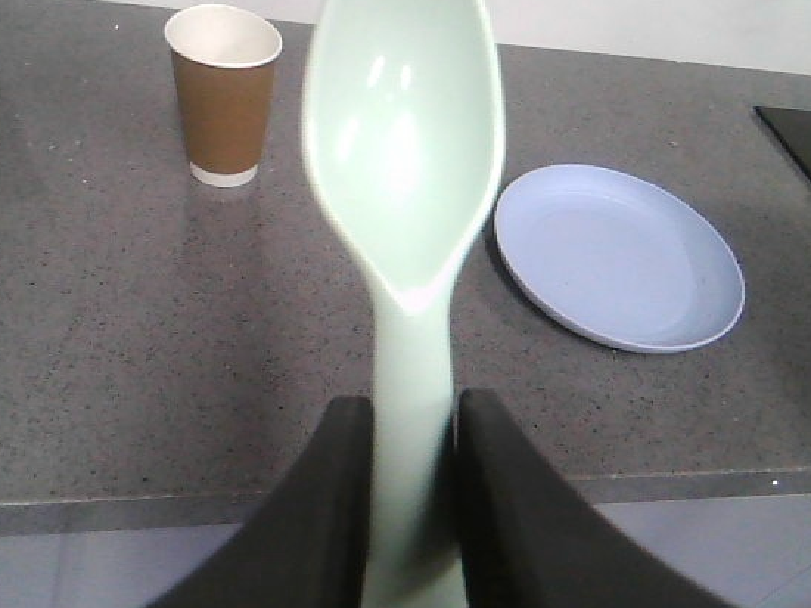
1. Which image half, left or right, should the arm drop a lid in so it shares a side with the brown paper cup?
Left
2. Is the brown paper cup's pixel x-coordinate greater than half the image width?
No
